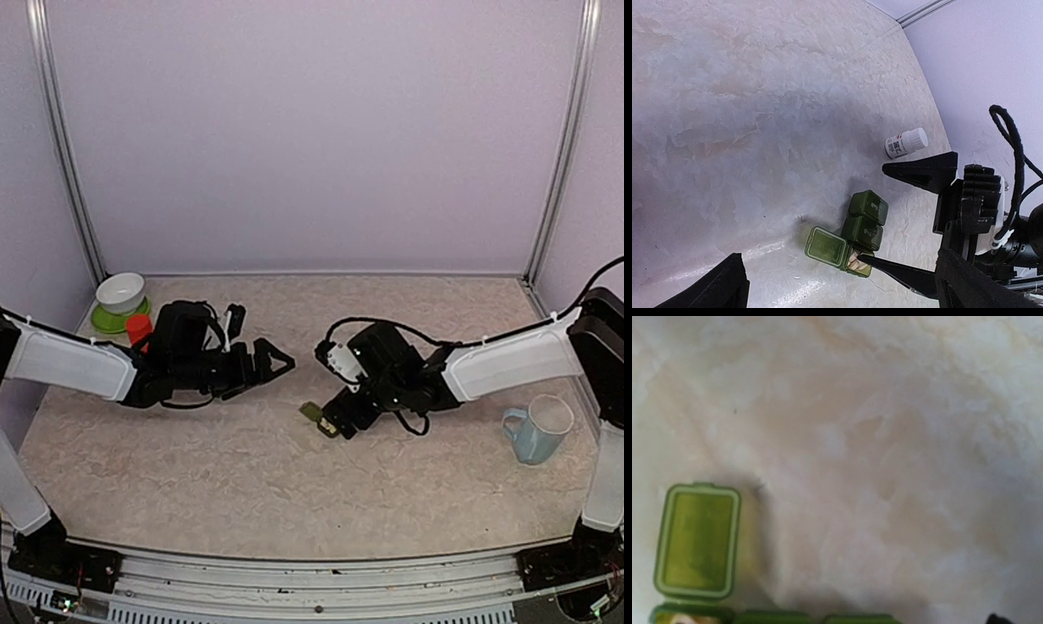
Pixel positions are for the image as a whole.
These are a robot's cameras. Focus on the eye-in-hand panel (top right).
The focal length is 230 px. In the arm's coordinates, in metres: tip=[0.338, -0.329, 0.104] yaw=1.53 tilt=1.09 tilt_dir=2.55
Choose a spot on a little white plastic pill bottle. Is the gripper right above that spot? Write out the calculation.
Little white plastic pill bottle: at (906, 142)
Spot straight below the gripper: (754, 255)
Error right in the picture ≈ 0.189 m
Error up in the picture ≈ 0.143 m
Picture right, in the arm's axes = (cos(yaw), sin(yaw)) = (cos(1.53), sin(1.53)) = (0.041, 0.999)
Picture up, in the arm's axes = (-sin(yaw), cos(yaw)) = (-0.999, 0.041)
Move = error right × picture right + error up × picture up = 0.189 × (0.041, 0.999) + 0.143 × (-0.999, 0.041) = (-0.135, 0.195) m
Goal = tip + move = (0.338, -0.329) + (-0.135, 0.195) = (0.203, -0.134) m
Length of the move = √((-0.135)² + 0.195²) = 0.237 m
Lined up (within 0.02 m)? 0.237 ≥ 0.02, so no
